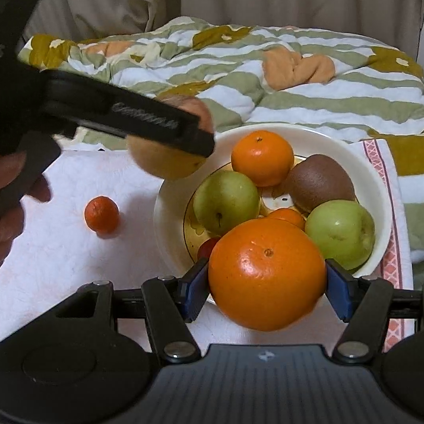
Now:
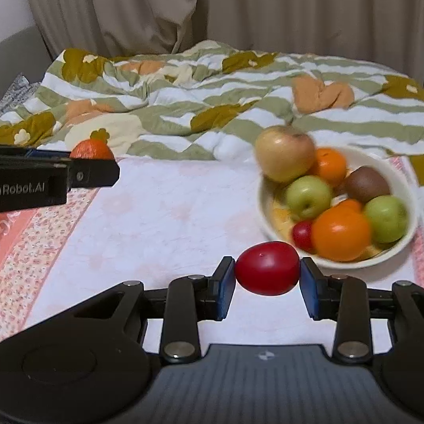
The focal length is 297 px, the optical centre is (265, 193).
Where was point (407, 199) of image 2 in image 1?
[376, 200]
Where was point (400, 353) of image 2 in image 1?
on the gripper
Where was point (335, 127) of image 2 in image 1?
[310, 104]
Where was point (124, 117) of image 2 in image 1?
hidden
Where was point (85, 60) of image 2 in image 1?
[52, 45]
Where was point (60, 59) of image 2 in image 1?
[27, 46]
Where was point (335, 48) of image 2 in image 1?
[318, 21]
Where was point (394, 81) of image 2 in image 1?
[382, 53]
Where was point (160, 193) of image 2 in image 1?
[73, 193]
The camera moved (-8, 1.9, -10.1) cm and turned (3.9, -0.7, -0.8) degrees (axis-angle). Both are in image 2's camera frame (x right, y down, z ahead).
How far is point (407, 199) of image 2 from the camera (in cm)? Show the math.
In image 1: (376, 200)
Lens distortion: too large to triangulate
Depth ≈ 34.5 cm
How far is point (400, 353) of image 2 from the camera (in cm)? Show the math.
In image 1: it moves with the camera, so can't triangulate
Depth ≈ 5.2 cm
